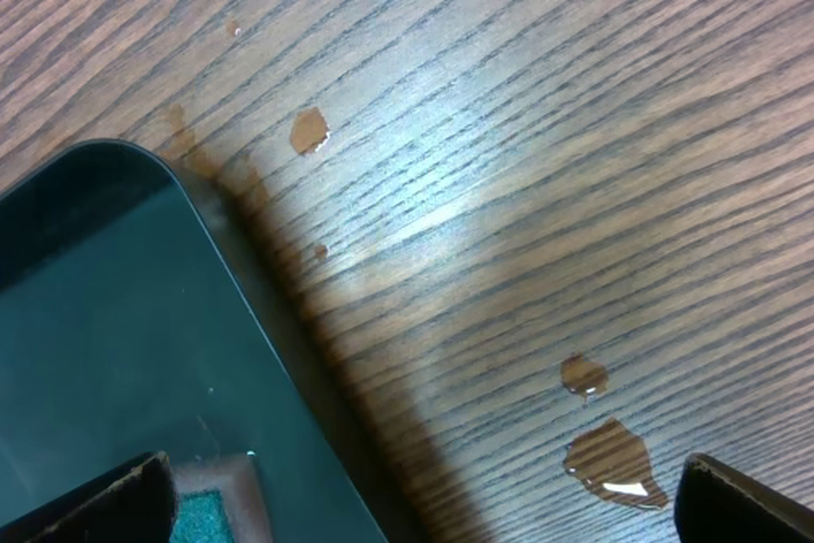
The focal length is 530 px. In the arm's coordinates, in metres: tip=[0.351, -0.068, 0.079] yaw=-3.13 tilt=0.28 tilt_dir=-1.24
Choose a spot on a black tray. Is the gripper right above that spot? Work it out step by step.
Black tray: at (110, 345)
Where the gripper would land: (446, 351)
Gap right in the picture ≈ -0.122 m
Gap up in the picture ≈ -0.002 m
Picture right, in the arm's axes = (cos(yaw), sin(yaw)) = (cos(-3.13), sin(-3.13)) = (-1.000, -0.012)
Picture up, in the arm's axes = (-sin(yaw), cos(yaw)) = (0.012, -1.000)
Move = gap right × picture right + gap up × picture up = -0.122 × (-1.000, -0.012) + (-0.002) × (0.012, -1.000) = (0.122, 0.003) m
Goal = tip + move = (0.351, -0.068) + (0.122, 0.003) = (0.473, -0.065) m
Distance to move = √(0.122² + 0.003²) = 0.122 m
Lined up (within 0.02 m)? 0.122 ≥ 0.02, so no
